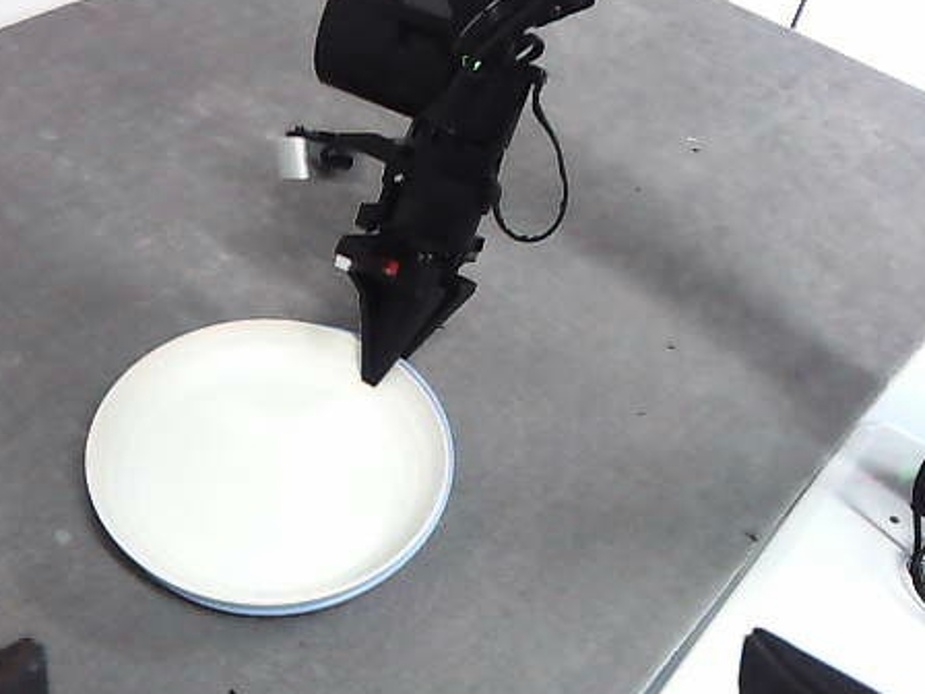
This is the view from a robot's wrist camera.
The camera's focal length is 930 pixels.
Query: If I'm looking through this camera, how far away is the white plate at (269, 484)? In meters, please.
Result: 0.555
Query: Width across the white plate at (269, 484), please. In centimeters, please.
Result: 21.3
